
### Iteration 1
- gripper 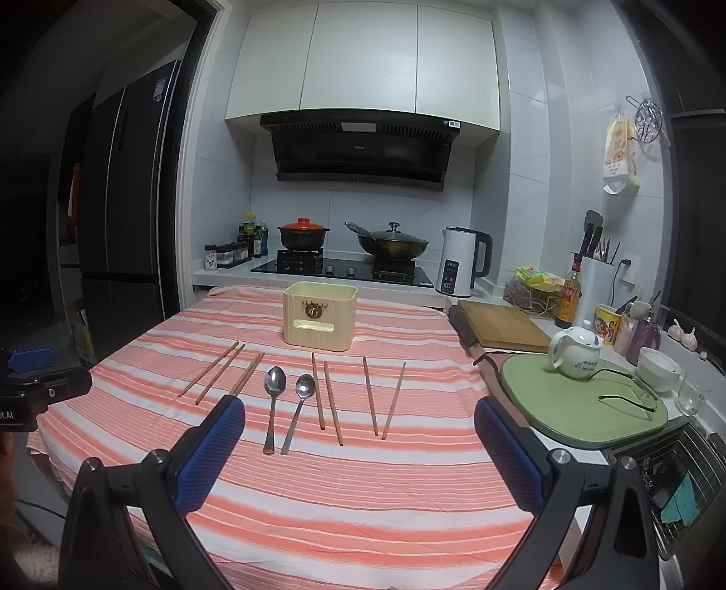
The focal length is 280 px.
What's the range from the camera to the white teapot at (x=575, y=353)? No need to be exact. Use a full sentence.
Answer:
Looking through the camera, the white teapot at (x=575, y=353) is about 39 cm away.
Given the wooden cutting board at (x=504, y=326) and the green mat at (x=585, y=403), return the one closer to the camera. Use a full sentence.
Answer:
For the wooden cutting board at (x=504, y=326) versus the green mat at (x=585, y=403), closer to the camera is the green mat.
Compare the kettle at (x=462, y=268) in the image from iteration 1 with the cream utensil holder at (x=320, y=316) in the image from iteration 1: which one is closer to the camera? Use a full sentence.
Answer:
Checking the kettle at (x=462, y=268) in the image from iteration 1 against the cream utensil holder at (x=320, y=316) in the image from iteration 1, the one with less depth is the cream utensil holder.

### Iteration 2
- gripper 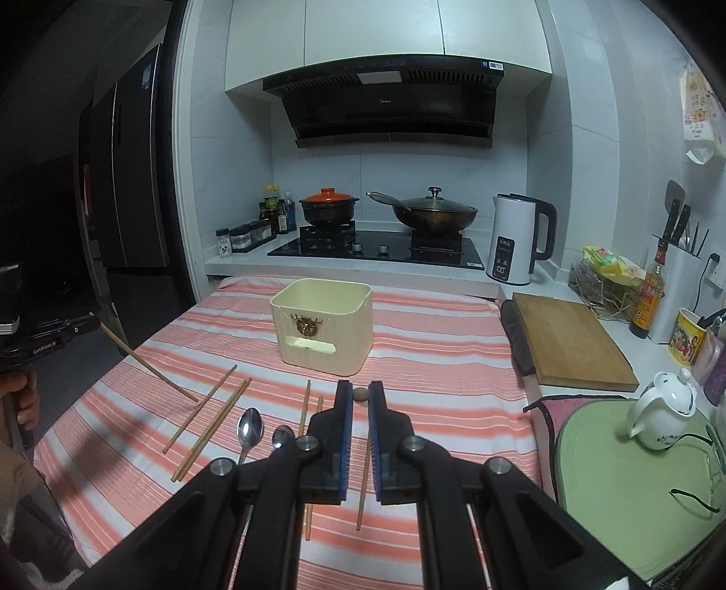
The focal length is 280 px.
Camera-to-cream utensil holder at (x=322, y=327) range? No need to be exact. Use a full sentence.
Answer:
The distance from the camera to the cream utensil holder at (x=322, y=327) is 44 cm.
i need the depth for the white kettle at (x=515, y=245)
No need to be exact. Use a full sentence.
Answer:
As far as I can tell, the white kettle at (x=515, y=245) is 63 cm from the camera.
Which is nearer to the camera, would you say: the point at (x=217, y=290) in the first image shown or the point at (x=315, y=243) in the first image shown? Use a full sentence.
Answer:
The nearer to the camera, of the point at (x=217, y=290) in the first image shown and the point at (x=315, y=243) in the first image shown, is the point at (x=217, y=290) in the first image shown.
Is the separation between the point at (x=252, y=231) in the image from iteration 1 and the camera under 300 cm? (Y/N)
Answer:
Y

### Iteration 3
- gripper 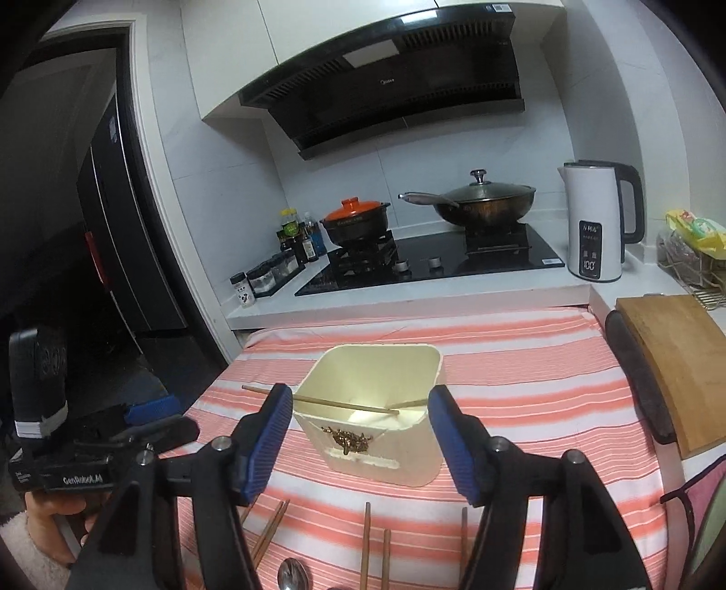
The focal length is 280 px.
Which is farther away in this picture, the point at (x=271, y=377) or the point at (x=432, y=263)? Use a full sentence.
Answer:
Between the point at (x=271, y=377) and the point at (x=432, y=263), the greater distance from the camera belongs to the point at (x=432, y=263).

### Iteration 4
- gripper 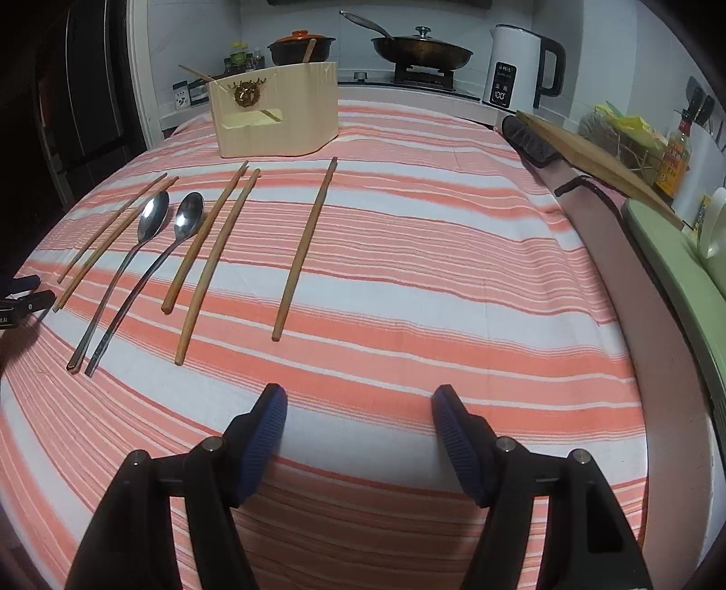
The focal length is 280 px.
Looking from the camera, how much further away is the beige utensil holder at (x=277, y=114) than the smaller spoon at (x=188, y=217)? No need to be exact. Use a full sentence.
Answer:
The range offset of the beige utensil holder at (x=277, y=114) beyond the smaller spoon at (x=188, y=217) is 7 cm.
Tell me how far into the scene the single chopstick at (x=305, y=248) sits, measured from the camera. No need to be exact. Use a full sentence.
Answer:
Seen from the camera, the single chopstick at (x=305, y=248) lies at a depth of 18 cm.
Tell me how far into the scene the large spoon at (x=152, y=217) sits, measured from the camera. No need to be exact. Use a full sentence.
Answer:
The distance between the lens and the large spoon at (x=152, y=217) is 20 cm.
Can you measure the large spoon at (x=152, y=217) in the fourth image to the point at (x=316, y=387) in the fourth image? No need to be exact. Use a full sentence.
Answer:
A straight line from the large spoon at (x=152, y=217) in the fourth image to the point at (x=316, y=387) in the fourth image would be 23 cm long.
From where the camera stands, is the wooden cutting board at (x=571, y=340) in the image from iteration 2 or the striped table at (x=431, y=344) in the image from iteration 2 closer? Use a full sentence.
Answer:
Of the striped table at (x=431, y=344) in the image from iteration 2 and the wooden cutting board at (x=571, y=340) in the image from iteration 2, the one nearer the lens is the wooden cutting board.
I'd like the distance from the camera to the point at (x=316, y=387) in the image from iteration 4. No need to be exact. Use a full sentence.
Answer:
The depth of the point at (x=316, y=387) in the image from iteration 4 is 12 cm.
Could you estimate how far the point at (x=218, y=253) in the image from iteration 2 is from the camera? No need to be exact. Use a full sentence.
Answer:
The point at (x=218, y=253) in the image from iteration 2 appears at a camera distance of 102 cm.
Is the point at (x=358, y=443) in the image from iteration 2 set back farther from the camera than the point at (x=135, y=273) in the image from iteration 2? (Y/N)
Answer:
N
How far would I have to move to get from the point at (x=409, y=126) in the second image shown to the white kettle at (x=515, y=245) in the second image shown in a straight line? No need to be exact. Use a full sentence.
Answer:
The segment joining the point at (x=409, y=126) in the second image shown and the white kettle at (x=515, y=245) in the second image shown has a length of 70 cm.
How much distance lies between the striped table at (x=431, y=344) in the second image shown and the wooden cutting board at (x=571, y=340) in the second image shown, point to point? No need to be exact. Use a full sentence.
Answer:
distance from the striped table at (x=431, y=344) in the second image shown to the wooden cutting board at (x=571, y=340) in the second image shown is roughly 29 cm
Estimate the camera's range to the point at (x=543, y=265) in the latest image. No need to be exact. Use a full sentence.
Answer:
Looking through the camera, the point at (x=543, y=265) in the latest image is about 17 cm away.
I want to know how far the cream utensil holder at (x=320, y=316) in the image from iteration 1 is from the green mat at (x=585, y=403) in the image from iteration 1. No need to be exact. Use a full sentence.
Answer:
In the real scene, the cream utensil holder at (x=320, y=316) in the image from iteration 1 and the green mat at (x=585, y=403) in the image from iteration 1 are separated by 56 cm, point to point.
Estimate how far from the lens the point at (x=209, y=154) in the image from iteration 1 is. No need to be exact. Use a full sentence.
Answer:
The camera is separated from the point at (x=209, y=154) in the image from iteration 1 by 95 cm.
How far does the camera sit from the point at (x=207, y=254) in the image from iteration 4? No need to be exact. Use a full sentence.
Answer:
The camera's distance to the point at (x=207, y=254) in the image from iteration 4 comes out to 18 cm.
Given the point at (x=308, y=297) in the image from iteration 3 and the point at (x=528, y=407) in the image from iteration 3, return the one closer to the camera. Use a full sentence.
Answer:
Of the point at (x=308, y=297) in the image from iteration 3 and the point at (x=528, y=407) in the image from iteration 3, the lower depth value goes to the point at (x=528, y=407) in the image from iteration 3.
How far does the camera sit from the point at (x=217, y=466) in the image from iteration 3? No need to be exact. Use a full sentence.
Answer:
Measured from the camera, the point at (x=217, y=466) in the image from iteration 3 is 6 cm away.
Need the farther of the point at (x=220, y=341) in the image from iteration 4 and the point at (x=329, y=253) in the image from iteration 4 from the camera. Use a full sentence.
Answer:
When the point at (x=220, y=341) in the image from iteration 4 and the point at (x=329, y=253) in the image from iteration 4 are compared by camera distance, the farther is the point at (x=329, y=253) in the image from iteration 4.
